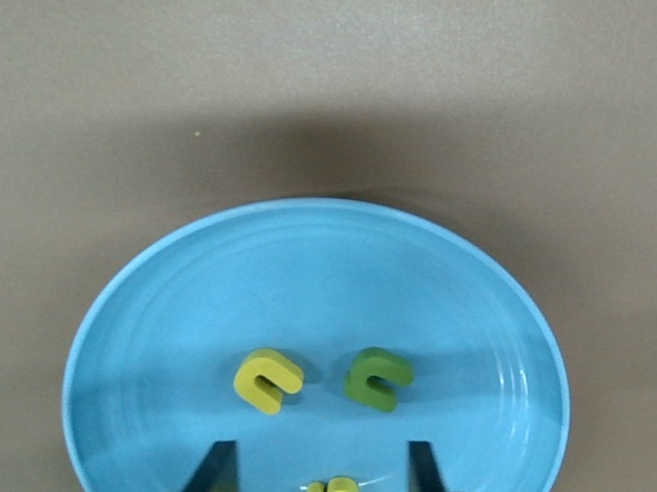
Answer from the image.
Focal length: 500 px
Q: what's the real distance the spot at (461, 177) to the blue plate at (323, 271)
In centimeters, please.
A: about 6.2 centimetres
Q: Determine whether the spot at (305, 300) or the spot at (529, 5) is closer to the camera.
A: the spot at (529, 5)
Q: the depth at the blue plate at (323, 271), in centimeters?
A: about 19.0 centimetres
